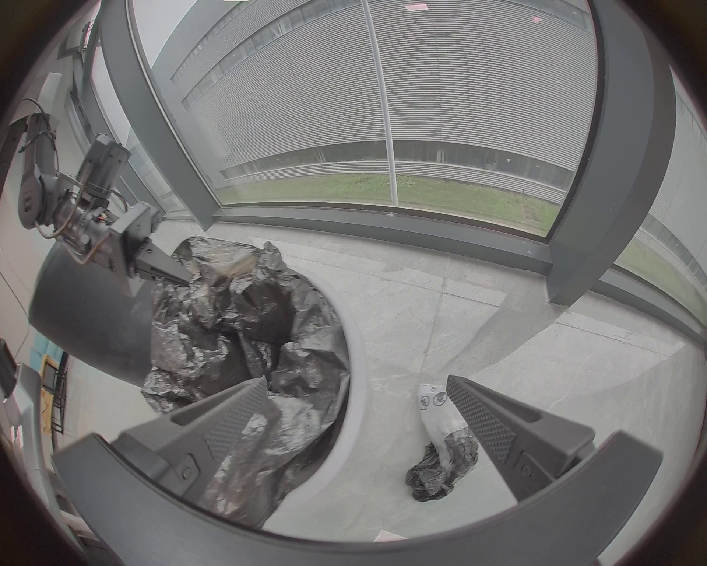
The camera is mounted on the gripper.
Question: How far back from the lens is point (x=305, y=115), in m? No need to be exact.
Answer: 0.38 m.

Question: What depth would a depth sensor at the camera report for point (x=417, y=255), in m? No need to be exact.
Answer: 0.46 m.

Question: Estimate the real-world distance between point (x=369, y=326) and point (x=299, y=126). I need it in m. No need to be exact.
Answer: 0.53 m.

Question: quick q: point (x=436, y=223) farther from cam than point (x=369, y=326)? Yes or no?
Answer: Yes.

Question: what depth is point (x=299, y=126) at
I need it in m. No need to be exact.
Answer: 0.41 m.

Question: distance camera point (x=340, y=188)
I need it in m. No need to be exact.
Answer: 0.53 m.

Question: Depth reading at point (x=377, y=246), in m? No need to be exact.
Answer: 0.50 m.

